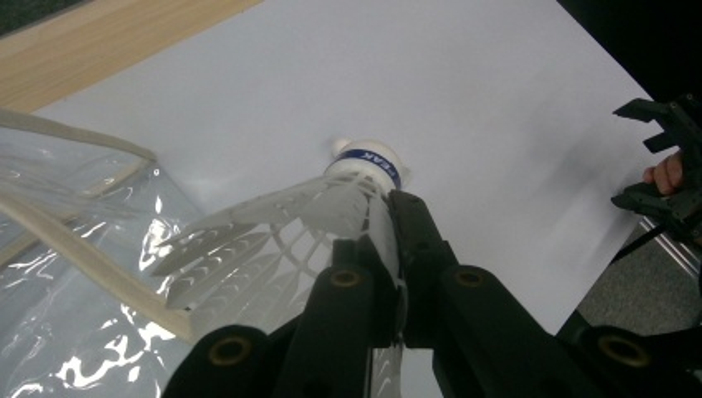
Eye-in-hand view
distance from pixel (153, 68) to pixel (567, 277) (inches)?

Straight line: 19.8 inches.

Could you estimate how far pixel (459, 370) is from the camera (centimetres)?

Its depth is about 6.6 centimetres.

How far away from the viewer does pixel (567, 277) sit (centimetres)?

Somewhere near 40.4 centimetres.

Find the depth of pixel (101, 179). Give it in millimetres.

I'd say 321 millimetres.

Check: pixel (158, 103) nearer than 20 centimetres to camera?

No.

